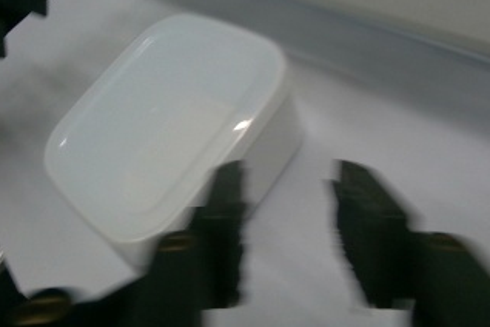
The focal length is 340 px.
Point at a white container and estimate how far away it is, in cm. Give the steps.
Position in the image: (185, 110)
Edges: (92, 225), (273, 44)
Apparent size = √((273 − 92)² + (225 − 44)²) = 256 px
Real size ≈ 12.0 cm
Distance = focal length × real size / apparent size = 340 × 12.0 / 256 = 15.9 cm
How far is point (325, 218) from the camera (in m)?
0.185
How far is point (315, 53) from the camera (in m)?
0.240
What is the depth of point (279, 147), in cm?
19.3
